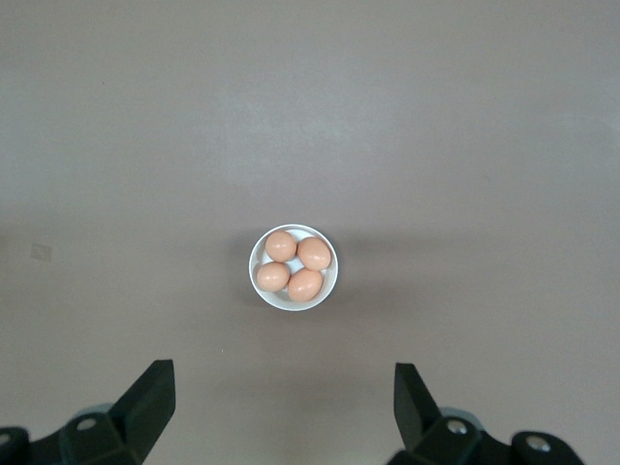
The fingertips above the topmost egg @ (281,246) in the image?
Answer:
No
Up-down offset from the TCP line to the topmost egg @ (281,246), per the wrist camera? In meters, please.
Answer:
0.005 m up
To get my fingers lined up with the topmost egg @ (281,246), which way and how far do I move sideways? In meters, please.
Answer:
0.027 m to the left
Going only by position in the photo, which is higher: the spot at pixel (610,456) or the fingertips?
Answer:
The fingertips
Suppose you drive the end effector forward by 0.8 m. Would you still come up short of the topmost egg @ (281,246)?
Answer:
No
